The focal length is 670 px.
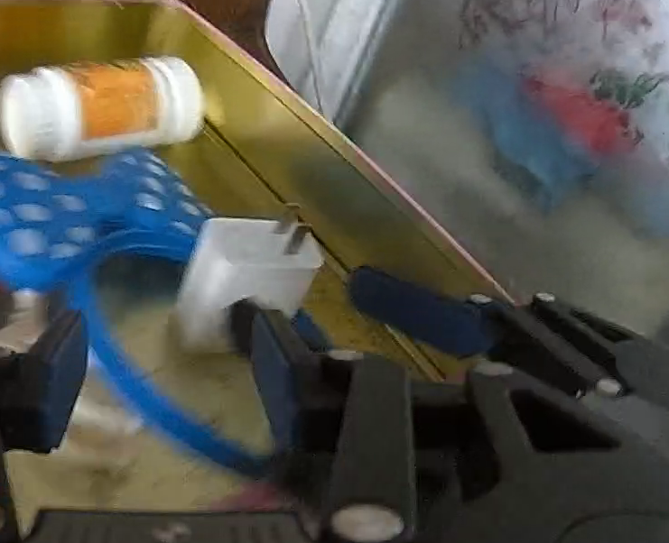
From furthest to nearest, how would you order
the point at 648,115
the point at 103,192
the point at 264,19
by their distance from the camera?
the point at 264,19, the point at 648,115, the point at 103,192

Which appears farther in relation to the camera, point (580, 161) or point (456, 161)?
point (456, 161)

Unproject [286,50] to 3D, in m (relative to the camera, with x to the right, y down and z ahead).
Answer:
(-0.040, -0.204, 0.594)

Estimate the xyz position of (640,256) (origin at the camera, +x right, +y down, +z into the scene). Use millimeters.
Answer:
(248, -3, 500)

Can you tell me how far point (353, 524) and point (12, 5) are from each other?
387 mm

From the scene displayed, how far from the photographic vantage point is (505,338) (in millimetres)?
215

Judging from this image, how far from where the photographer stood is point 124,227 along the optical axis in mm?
279

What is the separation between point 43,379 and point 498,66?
19.40 inches

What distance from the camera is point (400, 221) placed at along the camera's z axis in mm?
323

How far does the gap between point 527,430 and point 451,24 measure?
19.57 inches

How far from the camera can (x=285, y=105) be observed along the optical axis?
14.35 inches

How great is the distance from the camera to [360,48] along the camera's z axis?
1.905ft

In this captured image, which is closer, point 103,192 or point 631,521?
point 631,521

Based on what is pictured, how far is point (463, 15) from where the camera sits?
1.714ft

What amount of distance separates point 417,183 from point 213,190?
26.7 cm

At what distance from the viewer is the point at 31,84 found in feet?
1.033

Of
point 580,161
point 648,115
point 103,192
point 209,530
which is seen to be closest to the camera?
point 209,530

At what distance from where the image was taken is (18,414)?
9.4 cm

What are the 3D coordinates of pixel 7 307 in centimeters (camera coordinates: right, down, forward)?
(-13.6, 1.8, 25.8)

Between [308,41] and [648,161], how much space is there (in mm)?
319

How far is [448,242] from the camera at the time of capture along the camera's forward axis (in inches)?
12.34

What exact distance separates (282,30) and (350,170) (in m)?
0.298

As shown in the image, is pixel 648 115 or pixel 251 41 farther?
pixel 251 41
